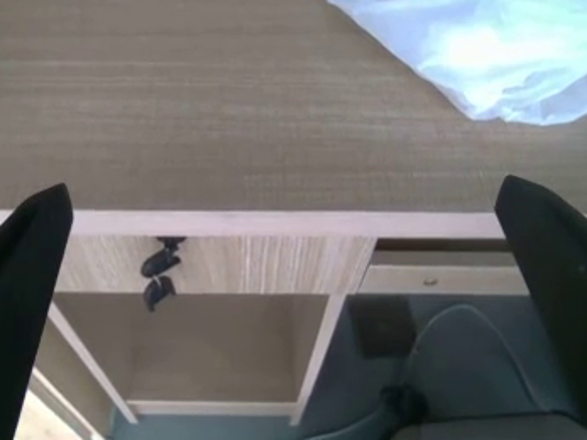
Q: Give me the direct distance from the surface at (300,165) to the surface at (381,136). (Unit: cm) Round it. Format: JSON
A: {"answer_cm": 6}
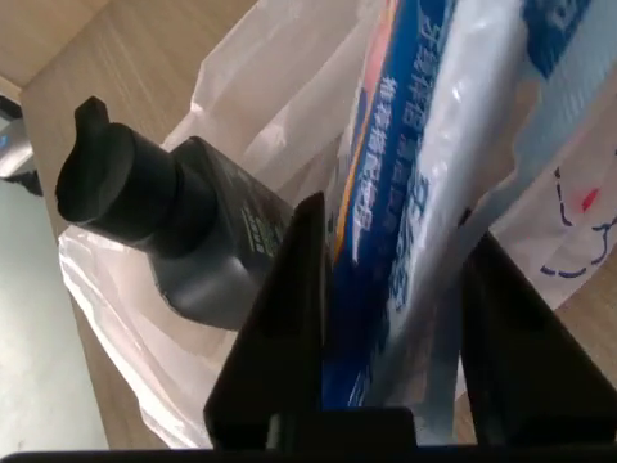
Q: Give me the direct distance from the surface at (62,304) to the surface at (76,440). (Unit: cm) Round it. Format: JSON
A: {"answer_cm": 43}
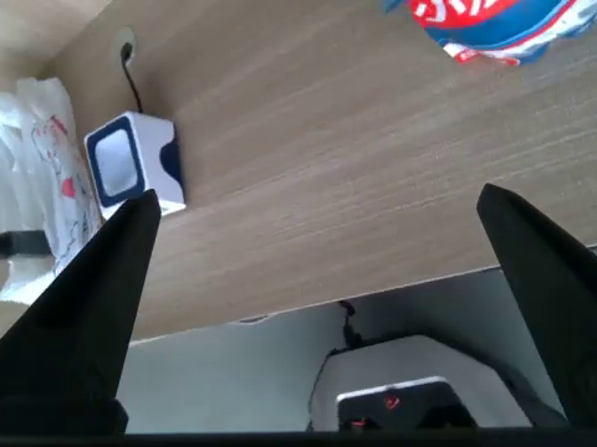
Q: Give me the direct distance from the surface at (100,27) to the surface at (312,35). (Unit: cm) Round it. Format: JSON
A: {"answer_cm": 37}
